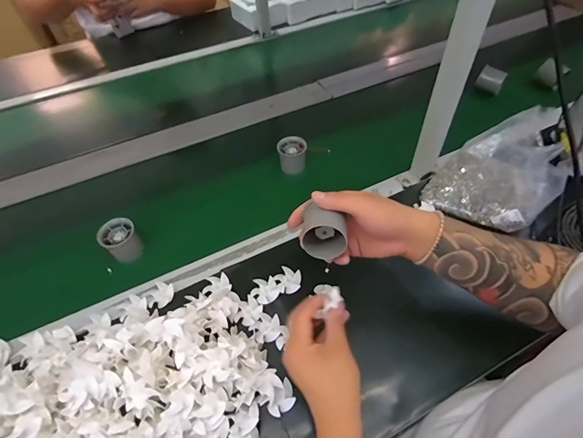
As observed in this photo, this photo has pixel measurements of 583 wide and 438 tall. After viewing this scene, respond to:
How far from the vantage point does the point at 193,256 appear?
28.49 inches

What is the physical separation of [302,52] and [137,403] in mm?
1134

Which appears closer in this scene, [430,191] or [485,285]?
[485,285]

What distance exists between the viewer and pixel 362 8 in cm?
117.8

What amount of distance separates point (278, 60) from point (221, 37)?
0.991ft

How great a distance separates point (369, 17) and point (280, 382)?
4.105 ft

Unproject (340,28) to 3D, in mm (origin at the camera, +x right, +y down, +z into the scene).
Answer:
(175, -677, 1194)

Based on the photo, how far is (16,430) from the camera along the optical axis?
365 mm

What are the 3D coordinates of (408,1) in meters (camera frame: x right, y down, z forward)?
(0.423, -0.786, 1.215)

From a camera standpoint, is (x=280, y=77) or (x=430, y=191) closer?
(x=430, y=191)

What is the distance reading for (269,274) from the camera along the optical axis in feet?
1.70

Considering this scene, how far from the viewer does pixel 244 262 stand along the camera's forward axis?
52.6 cm

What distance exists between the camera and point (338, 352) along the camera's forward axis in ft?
1.19

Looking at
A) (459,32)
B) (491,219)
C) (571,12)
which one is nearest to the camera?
(459,32)

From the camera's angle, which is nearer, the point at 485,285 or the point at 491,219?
the point at 485,285

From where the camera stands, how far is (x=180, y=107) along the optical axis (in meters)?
1.19

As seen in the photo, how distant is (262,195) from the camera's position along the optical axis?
772 millimetres

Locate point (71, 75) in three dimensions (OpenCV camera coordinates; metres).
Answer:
(-0.788, -0.511, 1.201)

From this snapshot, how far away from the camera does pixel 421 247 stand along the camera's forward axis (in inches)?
15.26

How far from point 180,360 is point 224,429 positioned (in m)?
0.10

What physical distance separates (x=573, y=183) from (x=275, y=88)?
92.8cm

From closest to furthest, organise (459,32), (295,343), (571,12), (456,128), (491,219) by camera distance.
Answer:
1. (295,343)
2. (459,32)
3. (491,219)
4. (456,128)
5. (571,12)

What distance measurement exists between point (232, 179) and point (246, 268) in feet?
0.98
